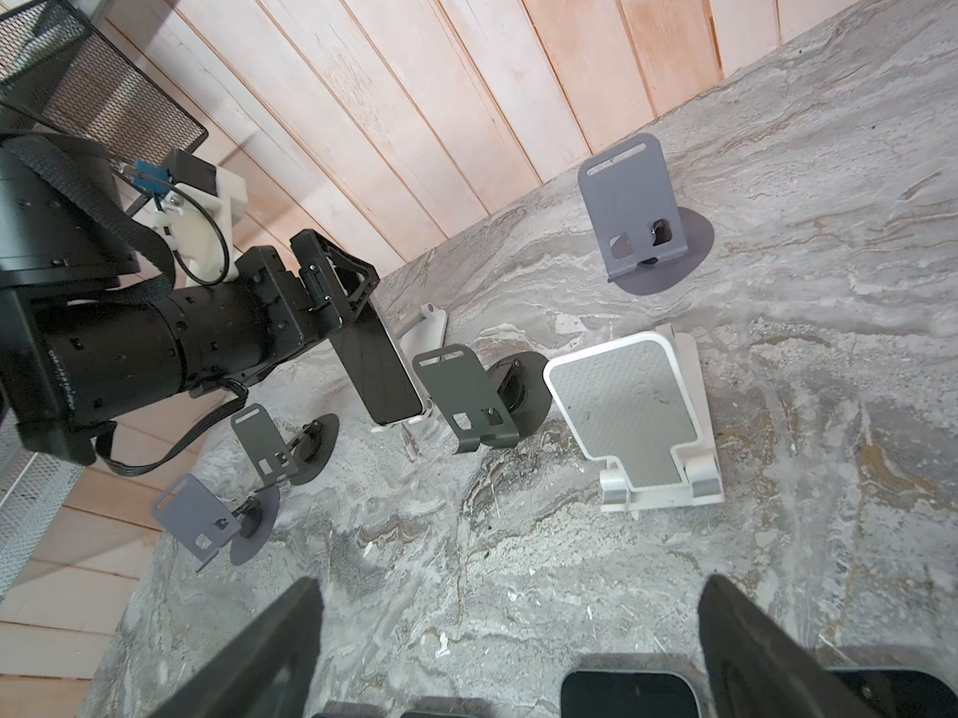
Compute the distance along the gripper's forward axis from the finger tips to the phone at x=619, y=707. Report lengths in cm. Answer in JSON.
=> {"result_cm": 4.8}
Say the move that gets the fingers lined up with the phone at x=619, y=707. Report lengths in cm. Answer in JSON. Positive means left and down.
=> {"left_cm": -5.6, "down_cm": 14.5}
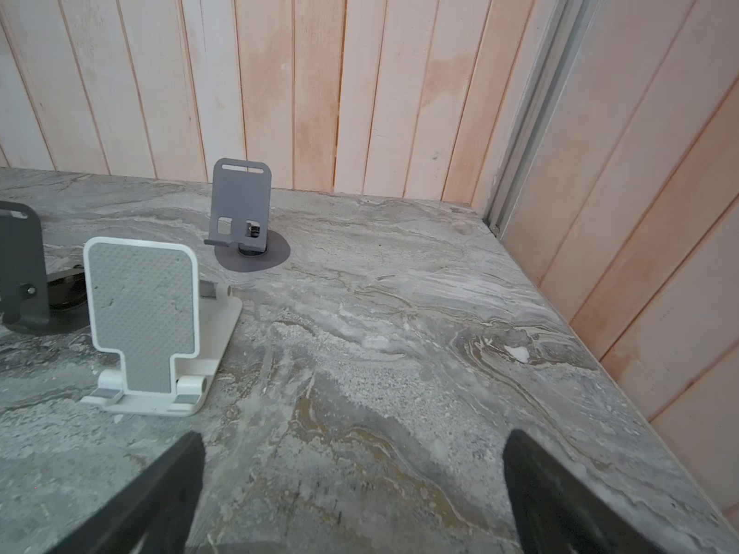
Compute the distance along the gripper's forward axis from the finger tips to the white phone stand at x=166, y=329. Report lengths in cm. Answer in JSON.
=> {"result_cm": 9.7}
